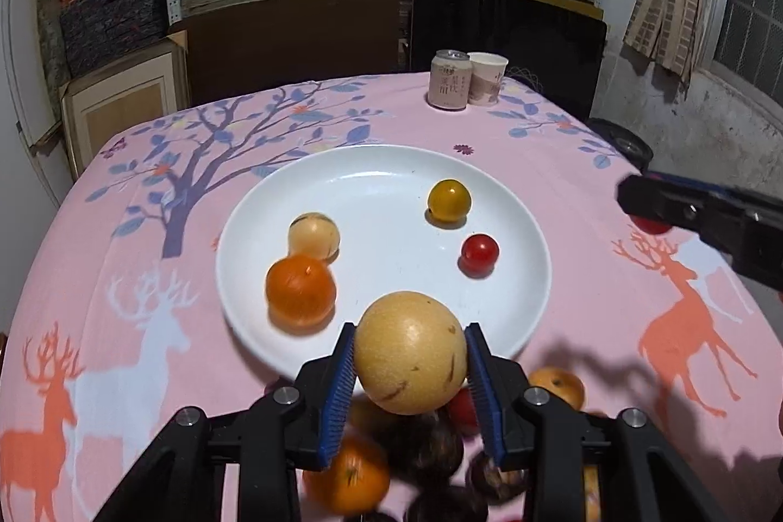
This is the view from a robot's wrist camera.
[request] If you rotated this photo by 180 degrees, would the large pale yellow fruit located at 410,345 be the lower of the two, compared with the tomato located at 480,252?
[reply] no
[request] Rebuilding this photo as paper cutout layers, should the large pale yellow fruit located at 410,345 be placed behind the tomato located at 480,252?
[reply] no
